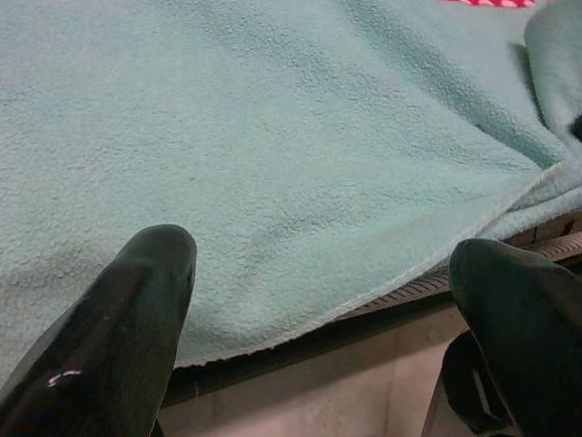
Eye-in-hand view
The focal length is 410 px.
Question: How much extra distance from the camera does the spot at pixel (229, 420) have compared with the spot at pixel (223, 153)? Roughly is fine.
Answer: 40 centimetres

Question: How far back from the lens is the spot at pixel (210, 247)? Roughly is fine.
Answer: 15 centimetres

Question: From the camera's point of view, how much farther is the spot at pixel (268, 85) than the spot at pixel (232, 198)? Roughly is fine.
Answer: 4 centimetres

Question: How far is the spot at pixel (143, 380) from where the picture was taken? Roughly is fine.
Answer: 7 centimetres

Question: Tell me the distance from the viewpoint to the spot at pixel (359, 96). Roughly is fine.
Answer: 20 centimetres

Question: Estimate how far the spot at pixel (143, 380) lies from the spot at pixel (223, 153) in the physical scene. Roughly is fine.
Answer: 11 centimetres

